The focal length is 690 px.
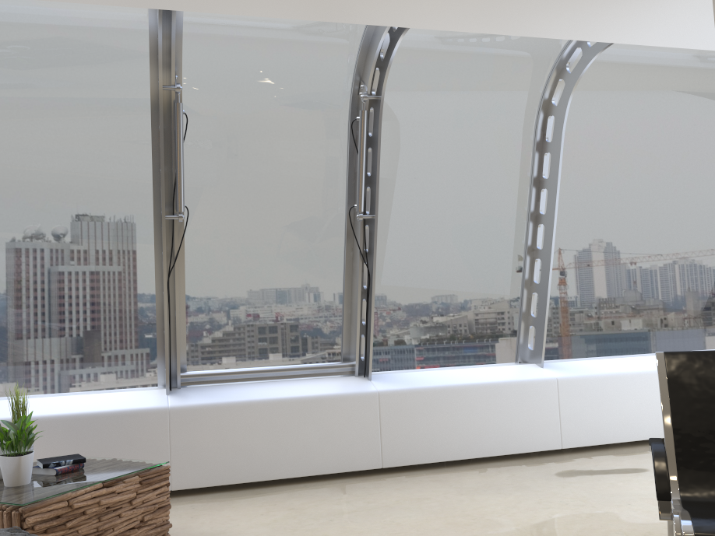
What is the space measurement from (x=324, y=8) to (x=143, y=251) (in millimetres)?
2265

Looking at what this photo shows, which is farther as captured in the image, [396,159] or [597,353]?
[597,353]

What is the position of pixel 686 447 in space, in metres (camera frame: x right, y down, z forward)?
(1.33, 0.73, 2.81)

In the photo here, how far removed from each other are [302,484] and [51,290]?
90.1 inches

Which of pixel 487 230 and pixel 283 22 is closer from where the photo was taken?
pixel 283 22

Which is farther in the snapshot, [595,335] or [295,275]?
[595,335]

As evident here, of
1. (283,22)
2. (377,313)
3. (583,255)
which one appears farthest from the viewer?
(583,255)

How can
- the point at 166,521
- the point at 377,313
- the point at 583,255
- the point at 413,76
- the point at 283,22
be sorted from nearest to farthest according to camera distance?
1. the point at 166,521
2. the point at 283,22
3. the point at 413,76
4. the point at 377,313
5. the point at 583,255

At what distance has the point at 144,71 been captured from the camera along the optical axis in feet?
15.6

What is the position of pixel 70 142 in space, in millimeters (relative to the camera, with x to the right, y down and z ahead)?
(-1995, -871, 4782)

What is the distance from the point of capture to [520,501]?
4.28 meters

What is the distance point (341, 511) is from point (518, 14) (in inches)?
124

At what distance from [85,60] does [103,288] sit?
1596 mm

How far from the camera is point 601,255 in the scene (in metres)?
6.19

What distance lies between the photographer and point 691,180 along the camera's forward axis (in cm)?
631

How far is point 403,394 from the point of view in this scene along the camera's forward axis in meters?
5.29

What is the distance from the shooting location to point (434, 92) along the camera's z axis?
17.7ft

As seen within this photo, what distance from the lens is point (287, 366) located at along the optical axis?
17.7ft

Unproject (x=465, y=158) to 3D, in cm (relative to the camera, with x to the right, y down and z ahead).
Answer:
(88, -89, 564)

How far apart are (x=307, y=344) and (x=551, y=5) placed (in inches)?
120

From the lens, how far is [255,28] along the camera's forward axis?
4.69 meters

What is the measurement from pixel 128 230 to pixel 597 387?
395cm

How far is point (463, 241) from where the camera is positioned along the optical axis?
5780 millimetres
